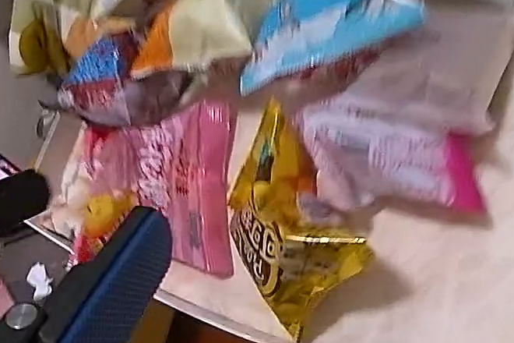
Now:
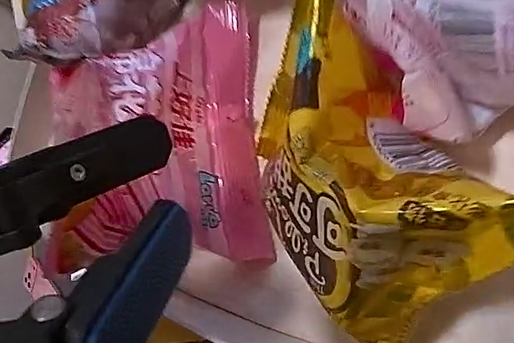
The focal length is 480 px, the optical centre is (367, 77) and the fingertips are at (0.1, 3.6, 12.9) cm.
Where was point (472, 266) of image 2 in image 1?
[341, 274]
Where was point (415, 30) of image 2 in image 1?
[326, 146]
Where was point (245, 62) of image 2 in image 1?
[225, 144]
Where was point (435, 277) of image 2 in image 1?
[323, 280]
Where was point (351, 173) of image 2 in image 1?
[284, 219]
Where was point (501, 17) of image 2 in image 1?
[374, 145]
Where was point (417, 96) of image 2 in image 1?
[324, 182]
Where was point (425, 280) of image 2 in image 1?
[317, 282]
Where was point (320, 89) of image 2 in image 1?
[272, 172]
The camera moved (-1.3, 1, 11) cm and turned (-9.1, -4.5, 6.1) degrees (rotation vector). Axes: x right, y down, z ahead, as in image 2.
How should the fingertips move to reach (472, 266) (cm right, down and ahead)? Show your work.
Match in image 1: (341, 274)
Lens distortion: too large to triangulate
Estimated depth: about 11.7 cm
Right of the camera: about 2.7 cm
Down from the camera: about 5.0 cm
Offset = (right, down, depth) - fingertips = (2.7, 5.0, 11.7) - (0.1, 3.6, 12.9) = (2.6, 1.4, -1.2) cm
If I closed now, would that point be between the fingertips? maybe
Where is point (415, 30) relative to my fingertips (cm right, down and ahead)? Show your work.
Match in image 1: (326, 146)
Lens distortion: small
With the camera's turn undone = (326, 146) rotated by (9.1, 4.5, -6.1) degrees = (367, 71)
Shift in x = 367 - 415 = -48 px
Pixels from centre = 367 - 367 = 0 px
Depth = (focal length * move right - pixels from centre * move ahead) / shift = (480 * (-1.3) - 0 * 11) / (-48) = (-624 - 0) / (-48) = -624 / (-48) = 13.0 cm
Right of the camera = (x - centre x) * depth / focal length = (415 - 367) * 13.0 / 480 = 1.3 cm
Down from the camera = (y - centre y) * depth / focal length = (30 - 77) * 13.0 / 480 = -1.3 cm
Offset = (right, down, depth) - fingertips = (1.3, -1.3, 13.0) - (0.1, 3.6, 12.9) = (1.2, -4.9, 0.1) cm
If I closed now, would that point be between the fingertips? no
